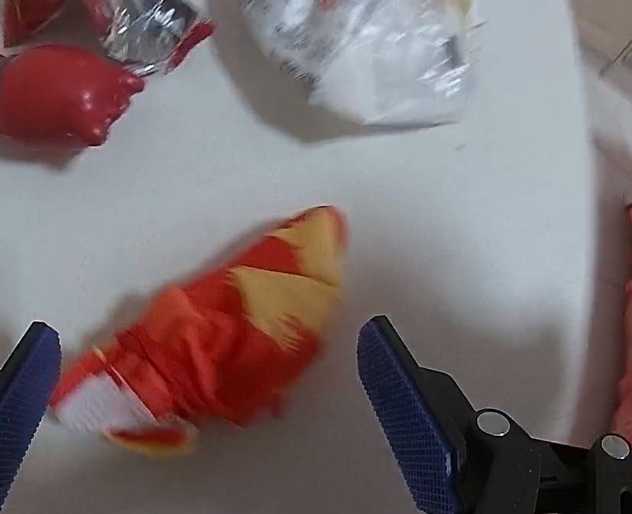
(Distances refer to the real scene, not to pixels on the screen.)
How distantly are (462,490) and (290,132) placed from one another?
0.468 feet

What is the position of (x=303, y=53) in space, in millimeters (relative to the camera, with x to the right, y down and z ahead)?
(-2, -73, 161)

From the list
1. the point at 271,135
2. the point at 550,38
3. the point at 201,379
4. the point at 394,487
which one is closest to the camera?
the point at 201,379

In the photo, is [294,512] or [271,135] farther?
[271,135]

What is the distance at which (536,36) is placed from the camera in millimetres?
236

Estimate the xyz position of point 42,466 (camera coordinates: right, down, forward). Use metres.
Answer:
(-0.082, 0.070, 0.121)

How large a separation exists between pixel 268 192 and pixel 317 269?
0.044 metres

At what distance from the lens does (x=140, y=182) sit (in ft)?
0.517

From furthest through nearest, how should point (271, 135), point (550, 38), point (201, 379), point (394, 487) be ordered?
point (550, 38) → point (271, 135) → point (394, 487) → point (201, 379)

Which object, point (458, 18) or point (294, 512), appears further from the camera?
point (458, 18)

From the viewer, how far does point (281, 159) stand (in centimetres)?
17.3

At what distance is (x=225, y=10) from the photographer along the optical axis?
191 mm

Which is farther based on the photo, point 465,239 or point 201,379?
point 465,239

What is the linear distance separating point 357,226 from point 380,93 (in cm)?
5.3

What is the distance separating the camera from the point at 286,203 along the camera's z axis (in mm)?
168

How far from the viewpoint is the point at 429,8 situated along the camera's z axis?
18.0 cm

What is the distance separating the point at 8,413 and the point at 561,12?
34.8cm

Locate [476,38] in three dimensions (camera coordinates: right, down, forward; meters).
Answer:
(0.091, -0.110, 0.221)

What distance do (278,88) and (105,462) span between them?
153 mm

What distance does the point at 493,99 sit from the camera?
209 millimetres

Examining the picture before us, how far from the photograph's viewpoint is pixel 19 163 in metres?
0.149

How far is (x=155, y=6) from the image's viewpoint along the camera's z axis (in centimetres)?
15.6

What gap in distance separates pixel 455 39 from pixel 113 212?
0.161m
